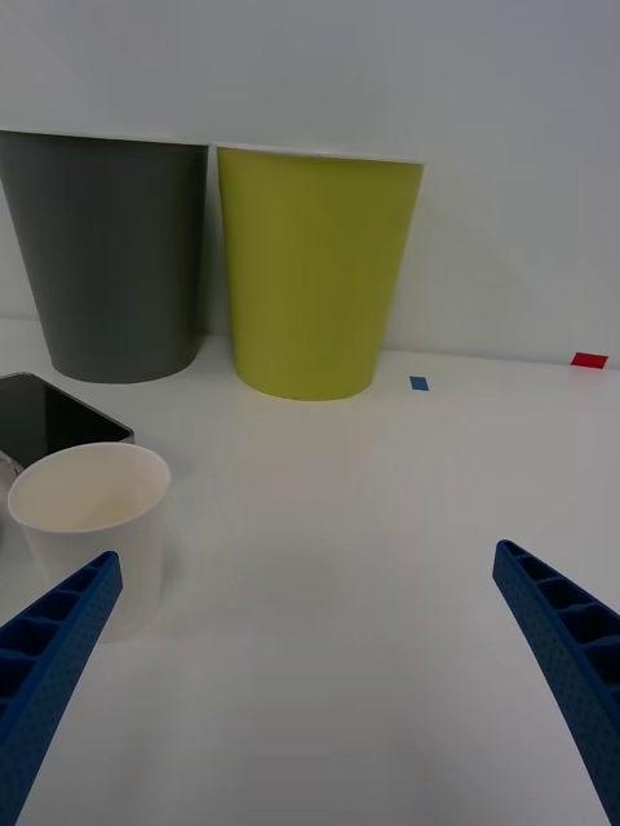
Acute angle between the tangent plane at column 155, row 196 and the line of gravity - 12 deg
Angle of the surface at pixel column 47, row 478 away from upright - 11 deg
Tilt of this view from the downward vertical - 62 deg
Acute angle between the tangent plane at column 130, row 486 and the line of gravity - 7 deg
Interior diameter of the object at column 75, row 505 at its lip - 3 inches
